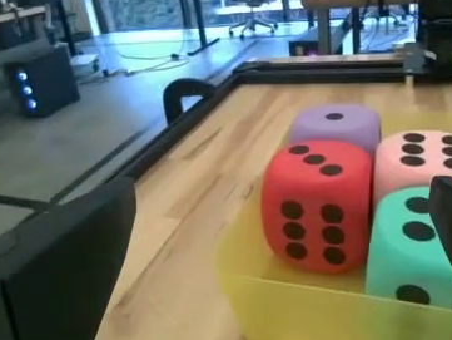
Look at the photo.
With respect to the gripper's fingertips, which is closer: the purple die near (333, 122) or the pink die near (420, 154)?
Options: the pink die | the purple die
the pink die
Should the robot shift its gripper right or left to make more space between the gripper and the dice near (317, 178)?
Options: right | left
left
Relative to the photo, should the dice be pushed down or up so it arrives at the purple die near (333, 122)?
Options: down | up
up
